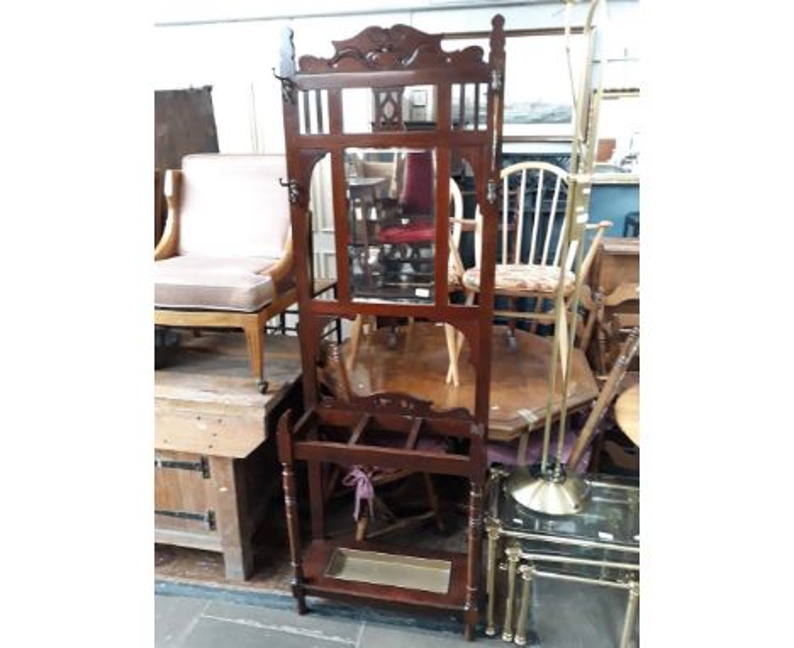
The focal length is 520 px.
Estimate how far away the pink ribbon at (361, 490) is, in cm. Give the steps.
Edge pixels: (356, 465), (370, 518)
Physical size ≈ 16.9 cm
Size in pixels = √((370 − 356)² + (518 − 465)²) = 55 px
Depth = focal length × physical size ÷ size in pixels = 520 × 16.9 ÷ 55 = 159.8 cm
